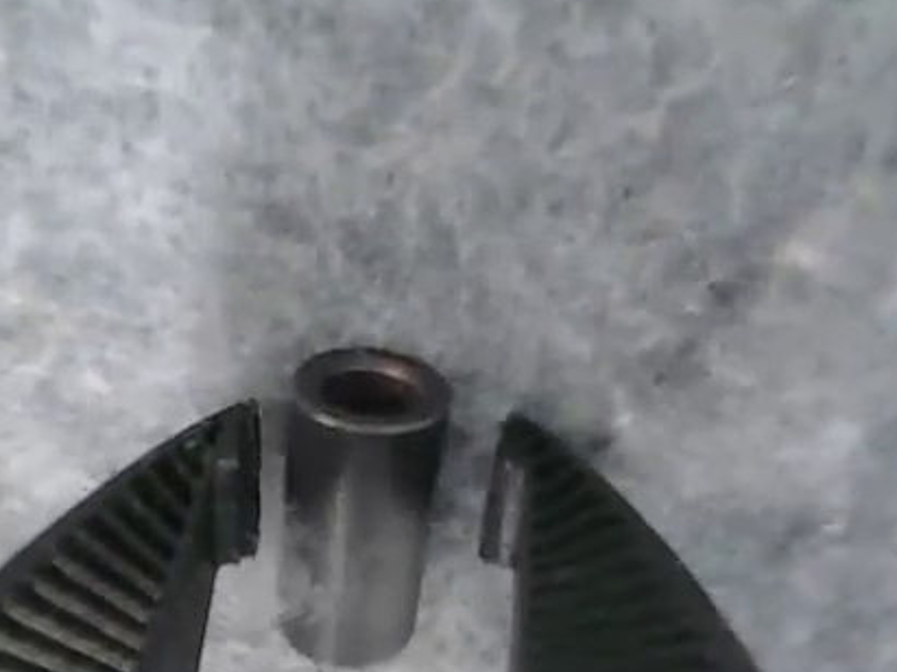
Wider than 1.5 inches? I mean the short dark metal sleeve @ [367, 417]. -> Nope
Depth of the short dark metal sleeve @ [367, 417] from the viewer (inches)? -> 4.2 inches
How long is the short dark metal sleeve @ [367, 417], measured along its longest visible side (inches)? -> 1.5 inches
